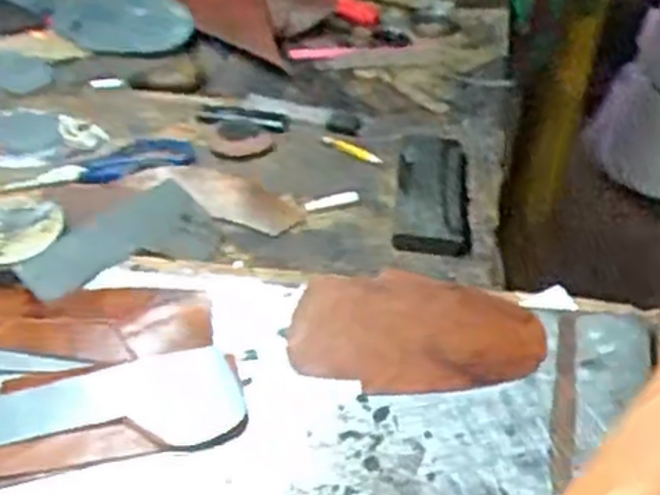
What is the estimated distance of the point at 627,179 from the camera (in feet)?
7.598

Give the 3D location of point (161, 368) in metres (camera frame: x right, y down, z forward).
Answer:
(-0.099, 0.071, 0.533)

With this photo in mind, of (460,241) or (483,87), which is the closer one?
(460,241)

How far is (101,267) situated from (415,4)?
0.580 metres

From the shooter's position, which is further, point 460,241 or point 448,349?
point 460,241

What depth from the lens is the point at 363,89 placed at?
91.9 cm

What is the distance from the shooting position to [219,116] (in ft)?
2.668

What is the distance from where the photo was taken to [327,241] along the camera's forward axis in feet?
2.263

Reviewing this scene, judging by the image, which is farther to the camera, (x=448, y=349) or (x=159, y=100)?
(x=159, y=100)

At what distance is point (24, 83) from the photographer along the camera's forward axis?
868 mm

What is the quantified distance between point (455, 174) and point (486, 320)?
21.2 centimetres

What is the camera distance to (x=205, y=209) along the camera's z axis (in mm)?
688

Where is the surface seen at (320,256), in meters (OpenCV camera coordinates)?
(-0.007, 0.007, 0.681)

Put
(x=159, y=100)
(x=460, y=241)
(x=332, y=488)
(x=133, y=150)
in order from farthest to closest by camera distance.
(x=159, y=100) → (x=133, y=150) → (x=460, y=241) → (x=332, y=488)

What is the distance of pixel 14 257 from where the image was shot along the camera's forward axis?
601 millimetres

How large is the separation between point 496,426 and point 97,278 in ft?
0.918

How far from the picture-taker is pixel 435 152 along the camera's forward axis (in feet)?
2.495

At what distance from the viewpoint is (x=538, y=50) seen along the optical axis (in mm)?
1115

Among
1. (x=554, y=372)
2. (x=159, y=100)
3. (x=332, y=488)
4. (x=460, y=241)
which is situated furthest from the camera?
(x=159, y=100)

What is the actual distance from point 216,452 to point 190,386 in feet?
0.155

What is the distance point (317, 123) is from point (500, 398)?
0.363m

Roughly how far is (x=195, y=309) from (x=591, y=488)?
320 mm

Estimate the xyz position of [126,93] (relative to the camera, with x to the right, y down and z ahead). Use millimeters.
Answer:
(-191, -145, 860)
